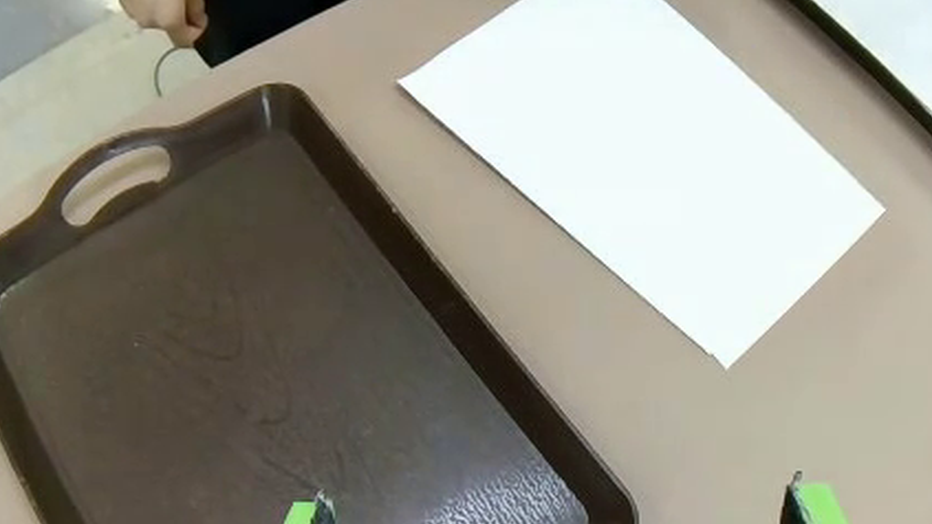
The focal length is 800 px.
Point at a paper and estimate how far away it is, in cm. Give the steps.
Position in the image: (591, 93)
Endpoints: (500, 15), (808, 288)
Span in the image = sqrt((808 - 500)^2 + (288 - 15)^2) = 412 px
True span: about 32.2 cm
Depth = focal length * true span / span in the image = 800 * 32.2 / 412 = 62.5 cm
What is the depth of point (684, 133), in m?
0.601
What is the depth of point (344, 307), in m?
0.487
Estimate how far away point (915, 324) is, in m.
0.565
